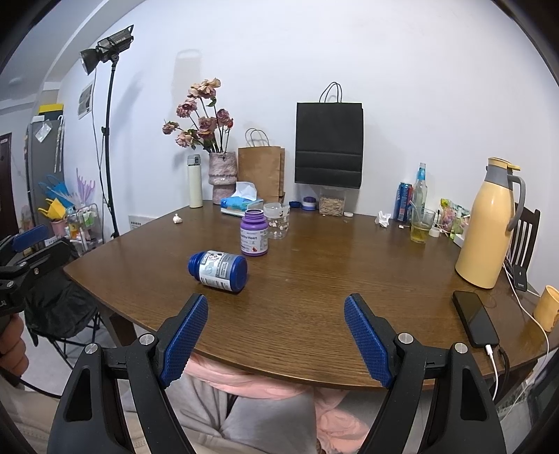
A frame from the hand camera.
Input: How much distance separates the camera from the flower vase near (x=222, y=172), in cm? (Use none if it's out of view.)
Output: 87.6 centimetres
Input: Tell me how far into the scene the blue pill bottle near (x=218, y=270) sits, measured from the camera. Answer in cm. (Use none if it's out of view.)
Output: 33.2 centimetres
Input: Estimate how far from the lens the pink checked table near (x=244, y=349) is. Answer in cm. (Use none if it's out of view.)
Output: none
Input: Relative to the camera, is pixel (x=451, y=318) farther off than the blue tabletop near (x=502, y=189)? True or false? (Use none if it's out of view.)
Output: none
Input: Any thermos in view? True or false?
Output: true
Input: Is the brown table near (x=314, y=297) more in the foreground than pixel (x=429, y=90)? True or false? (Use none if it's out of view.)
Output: true
